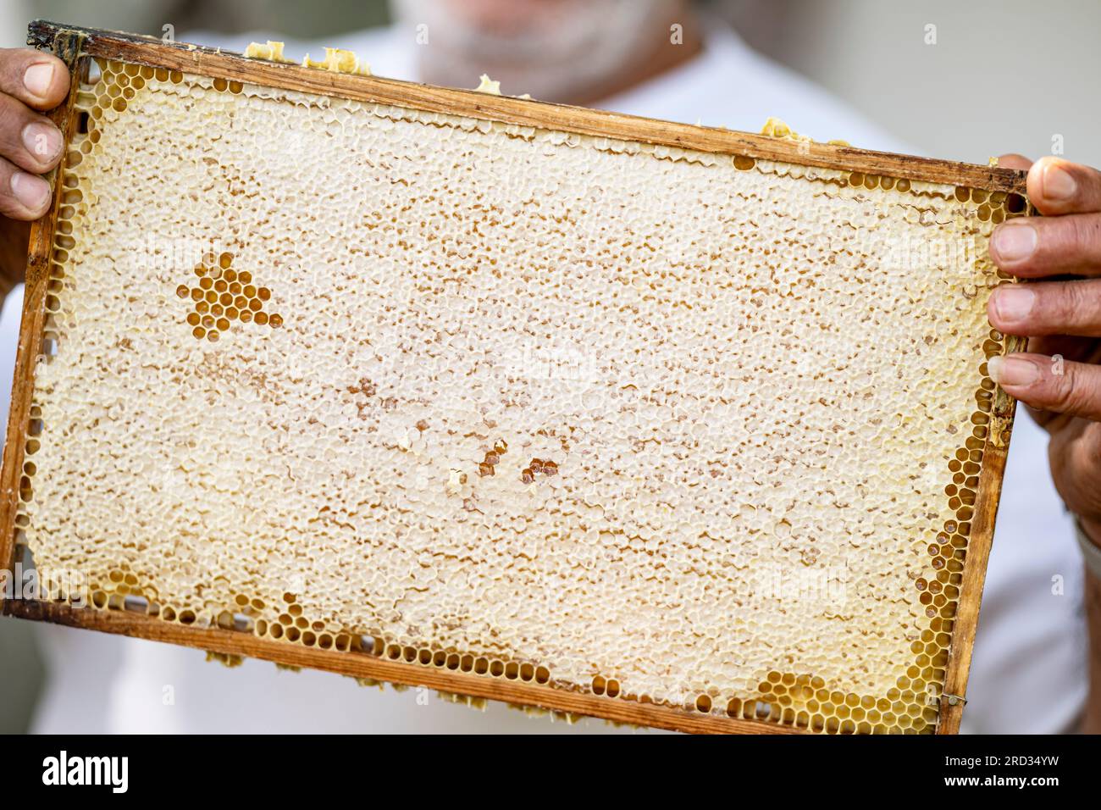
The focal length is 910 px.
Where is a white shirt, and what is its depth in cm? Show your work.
Location: (331, 704)
Opposite edges: (47, 642), (1033, 427)
Span in pixels = √((1033 - 47)² + (642 - 427)²) = 1009 px
Real span ≈ 50.0 cm
Distance from the camera = focal length × real span / span in pixels = 910 × 50.0 / 1009 = 45.1 cm
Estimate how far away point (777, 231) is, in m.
0.30
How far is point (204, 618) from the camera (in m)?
0.31
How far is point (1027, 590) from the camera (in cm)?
44.2
